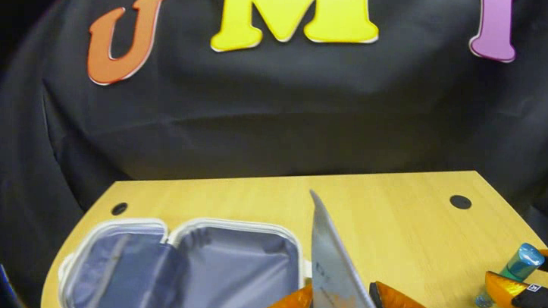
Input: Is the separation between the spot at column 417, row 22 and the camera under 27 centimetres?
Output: no
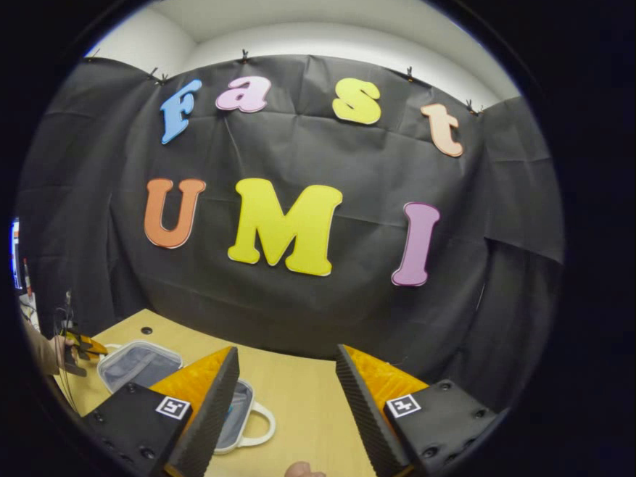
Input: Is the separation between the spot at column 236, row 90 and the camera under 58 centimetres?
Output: no
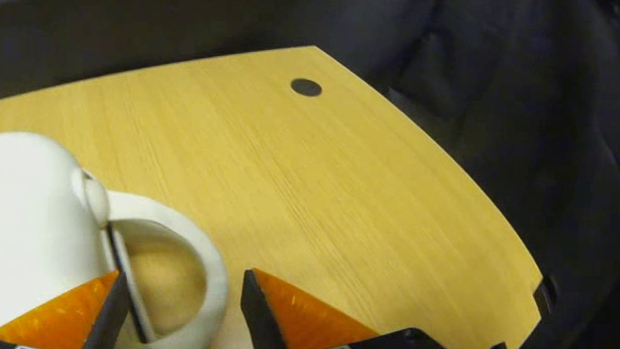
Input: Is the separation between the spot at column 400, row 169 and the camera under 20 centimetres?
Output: no
